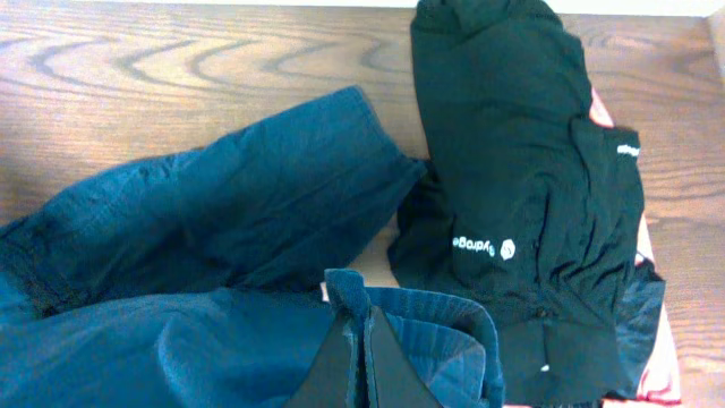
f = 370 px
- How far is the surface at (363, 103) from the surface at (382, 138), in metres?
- 0.057 m
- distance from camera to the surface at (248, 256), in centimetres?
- 45.3 cm
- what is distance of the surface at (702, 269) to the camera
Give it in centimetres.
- 49.0 cm
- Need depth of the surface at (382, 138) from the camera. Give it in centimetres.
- 49.9 cm
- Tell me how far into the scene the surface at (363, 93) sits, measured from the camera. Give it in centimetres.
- 51.2 cm
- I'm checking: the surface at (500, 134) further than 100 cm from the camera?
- no
